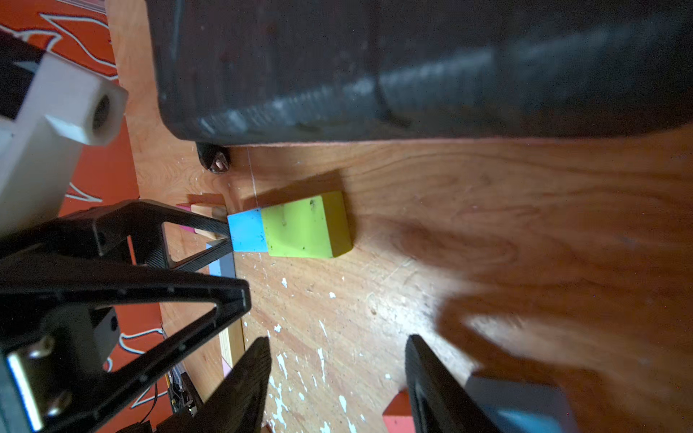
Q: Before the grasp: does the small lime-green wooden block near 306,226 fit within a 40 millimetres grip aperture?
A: Yep.
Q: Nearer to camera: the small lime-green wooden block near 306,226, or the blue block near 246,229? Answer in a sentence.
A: Out of the small lime-green wooden block near 306,226 and the blue block near 246,229, closest to the camera is the small lime-green wooden block.
